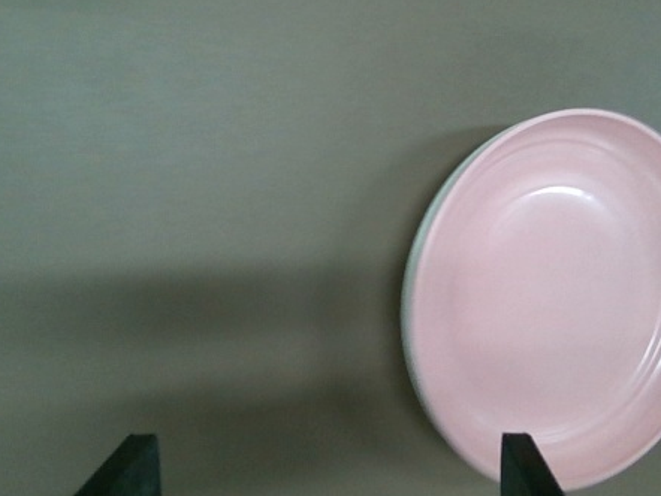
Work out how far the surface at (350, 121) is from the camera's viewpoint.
Roughly 28.1 centimetres
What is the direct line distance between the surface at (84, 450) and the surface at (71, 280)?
Roughly 7.6 centimetres
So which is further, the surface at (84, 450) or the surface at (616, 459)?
The surface at (616, 459)
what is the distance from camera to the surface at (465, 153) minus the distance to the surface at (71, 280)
Roughly 4.2 centimetres
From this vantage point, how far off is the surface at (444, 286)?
Roughly 29.0 centimetres
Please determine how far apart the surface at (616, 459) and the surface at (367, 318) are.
Roughly 16.9 centimetres
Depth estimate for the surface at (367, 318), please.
Roughly 29.3 centimetres
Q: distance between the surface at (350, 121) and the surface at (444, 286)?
Roughly 9.4 centimetres
